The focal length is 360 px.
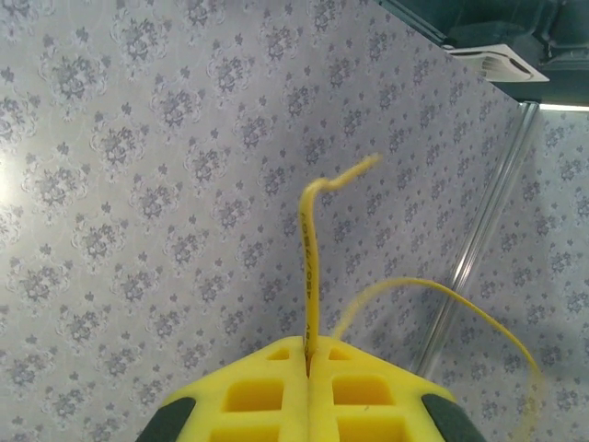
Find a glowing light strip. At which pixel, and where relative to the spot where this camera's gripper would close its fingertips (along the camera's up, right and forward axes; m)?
[566,109], offset (0.285, 0.594, 0.702)

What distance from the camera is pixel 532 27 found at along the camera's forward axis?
2.99m

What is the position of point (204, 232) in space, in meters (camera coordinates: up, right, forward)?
(-0.017, -0.144, 0.552)

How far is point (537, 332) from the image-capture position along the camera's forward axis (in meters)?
0.80

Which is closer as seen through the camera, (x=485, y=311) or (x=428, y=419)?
(x=428, y=419)

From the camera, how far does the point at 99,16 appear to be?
15.76 inches

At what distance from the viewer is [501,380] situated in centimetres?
84.4

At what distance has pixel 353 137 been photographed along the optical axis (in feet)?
2.09

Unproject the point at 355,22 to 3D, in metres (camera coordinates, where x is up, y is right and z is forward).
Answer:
(0.313, 0.089, 0.565)

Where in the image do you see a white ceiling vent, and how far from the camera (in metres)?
[498,57], 3.201 metres

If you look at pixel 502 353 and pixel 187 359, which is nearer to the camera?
pixel 187 359

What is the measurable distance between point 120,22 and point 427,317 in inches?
36.03

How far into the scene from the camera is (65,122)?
41.6 centimetres

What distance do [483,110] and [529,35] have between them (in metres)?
3.01

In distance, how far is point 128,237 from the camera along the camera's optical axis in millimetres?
496

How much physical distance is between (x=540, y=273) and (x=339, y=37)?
2.215 ft

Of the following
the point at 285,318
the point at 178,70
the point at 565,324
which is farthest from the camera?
the point at 565,324

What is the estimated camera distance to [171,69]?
455 mm

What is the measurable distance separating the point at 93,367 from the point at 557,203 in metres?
0.95
